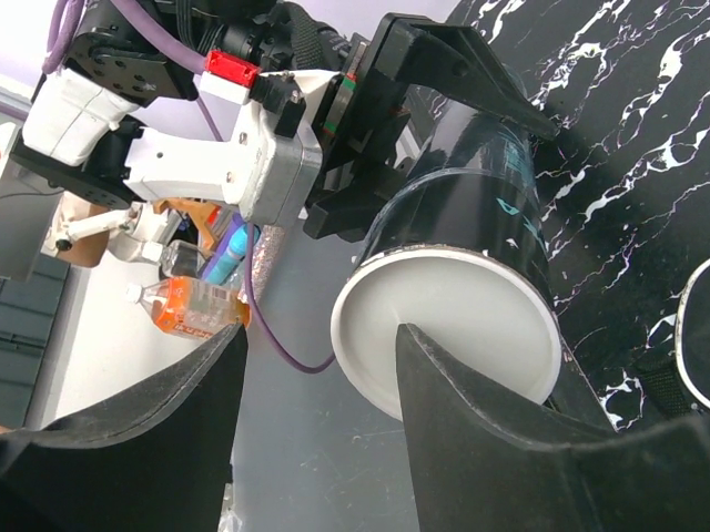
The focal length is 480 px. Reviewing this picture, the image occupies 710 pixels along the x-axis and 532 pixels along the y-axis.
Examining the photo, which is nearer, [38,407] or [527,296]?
[527,296]

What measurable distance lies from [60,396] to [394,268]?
2.338m

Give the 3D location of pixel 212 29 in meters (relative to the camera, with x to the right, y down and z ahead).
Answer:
(-0.080, -0.132, 0.262)

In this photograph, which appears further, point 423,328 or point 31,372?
point 31,372

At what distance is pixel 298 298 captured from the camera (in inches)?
28.14

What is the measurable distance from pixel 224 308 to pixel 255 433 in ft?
0.712

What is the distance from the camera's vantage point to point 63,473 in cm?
4.5

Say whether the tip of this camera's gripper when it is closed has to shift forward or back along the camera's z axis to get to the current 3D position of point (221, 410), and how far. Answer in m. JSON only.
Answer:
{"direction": "back", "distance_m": 0.040}

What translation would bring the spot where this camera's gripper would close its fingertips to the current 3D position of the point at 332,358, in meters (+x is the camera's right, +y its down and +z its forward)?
(-0.017, 0.088, 0.418)

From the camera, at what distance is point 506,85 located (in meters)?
0.269

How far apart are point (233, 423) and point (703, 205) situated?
33.5cm

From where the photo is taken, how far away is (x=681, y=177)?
338mm

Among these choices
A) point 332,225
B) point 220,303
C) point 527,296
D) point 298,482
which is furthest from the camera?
point 220,303

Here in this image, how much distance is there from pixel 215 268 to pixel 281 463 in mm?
470

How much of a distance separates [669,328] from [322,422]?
0.383 meters

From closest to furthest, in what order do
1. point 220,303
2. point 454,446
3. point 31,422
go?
point 454,446 → point 220,303 → point 31,422

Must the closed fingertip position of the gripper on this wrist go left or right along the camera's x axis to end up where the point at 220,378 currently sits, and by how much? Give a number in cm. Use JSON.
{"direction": "left", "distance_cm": 2.0}

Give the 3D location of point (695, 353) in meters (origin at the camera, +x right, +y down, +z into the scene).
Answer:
(0.191, 0.049, 0.279)

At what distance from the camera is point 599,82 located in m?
0.415

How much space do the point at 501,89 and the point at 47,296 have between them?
2521mm

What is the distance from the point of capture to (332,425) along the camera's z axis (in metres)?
0.556

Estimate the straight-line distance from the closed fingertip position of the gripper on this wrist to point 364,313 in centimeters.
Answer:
1.5

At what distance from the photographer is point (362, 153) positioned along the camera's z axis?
0.932 ft

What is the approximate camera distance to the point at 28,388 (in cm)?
196.3

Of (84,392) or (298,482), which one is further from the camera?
(84,392)

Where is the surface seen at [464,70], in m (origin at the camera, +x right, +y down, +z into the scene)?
(0.053, -0.095, 0.236)

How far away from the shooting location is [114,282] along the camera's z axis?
2.294m
